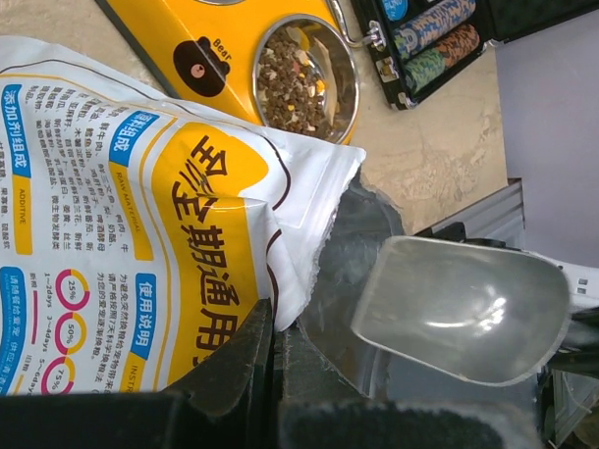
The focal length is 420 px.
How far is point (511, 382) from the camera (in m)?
0.246
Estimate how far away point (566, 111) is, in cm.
67.5
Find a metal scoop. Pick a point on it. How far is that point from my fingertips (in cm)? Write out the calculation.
Where the fingertips would meet: pixel (277, 308), depth ≈ 14.8 cm
Metal scoop: pixel (462, 308), depth ≈ 26.4 cm
Ahead = object depth − fingertip depth = 26.4 − 14.8 = 11.6 cm
Right of the fingertips ≈ 11.0 cm
Down from the fingertips ≈ 1.9 cm
Total distance = √(ahead² + right² + down²) = √(11.6² + 11.0² + 1.9²) = 16.1 cm
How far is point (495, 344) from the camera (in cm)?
25.9
